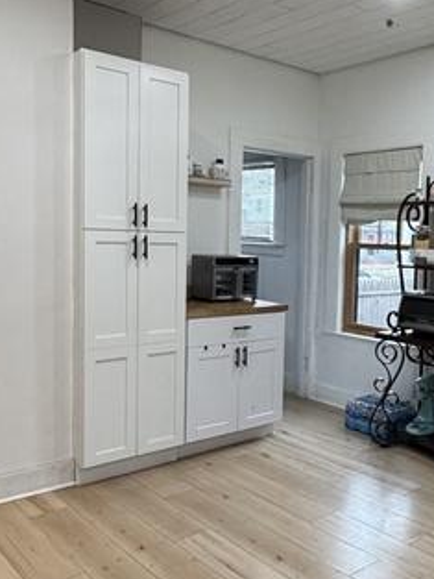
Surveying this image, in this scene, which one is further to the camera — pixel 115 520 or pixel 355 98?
pixel 355 98

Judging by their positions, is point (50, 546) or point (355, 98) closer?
point (50, 546)

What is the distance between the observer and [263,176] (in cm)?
600

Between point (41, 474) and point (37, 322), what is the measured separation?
2.68 feet

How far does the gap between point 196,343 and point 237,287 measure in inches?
23.1

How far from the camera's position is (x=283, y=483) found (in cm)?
354

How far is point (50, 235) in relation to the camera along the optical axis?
348 cm

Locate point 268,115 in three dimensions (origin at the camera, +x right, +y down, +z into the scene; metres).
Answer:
(0.44, -1.40, 4.91)

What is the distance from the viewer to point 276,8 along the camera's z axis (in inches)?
147

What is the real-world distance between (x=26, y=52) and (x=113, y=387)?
5.93 feet

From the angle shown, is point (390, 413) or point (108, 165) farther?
point (390, 413)

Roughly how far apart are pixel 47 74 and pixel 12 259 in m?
0.97

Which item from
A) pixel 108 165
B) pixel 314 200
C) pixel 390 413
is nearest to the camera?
pixel 108 165

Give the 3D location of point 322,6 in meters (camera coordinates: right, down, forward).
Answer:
(0.65, -1.71, 3.63)

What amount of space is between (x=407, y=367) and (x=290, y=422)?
992mm

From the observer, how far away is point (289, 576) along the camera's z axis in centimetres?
258

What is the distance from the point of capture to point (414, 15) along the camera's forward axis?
365 cm

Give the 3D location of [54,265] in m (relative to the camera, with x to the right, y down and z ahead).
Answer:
(-0.83, -0.13, 3.50)

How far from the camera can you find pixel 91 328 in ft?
11.5

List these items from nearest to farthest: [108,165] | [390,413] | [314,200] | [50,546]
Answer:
[50,546] → [108,165] → [390,413] → [314,200]

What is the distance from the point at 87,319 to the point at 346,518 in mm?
1720

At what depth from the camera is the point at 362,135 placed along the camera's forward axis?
4771mm

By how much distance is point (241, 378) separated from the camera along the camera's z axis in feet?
13.5
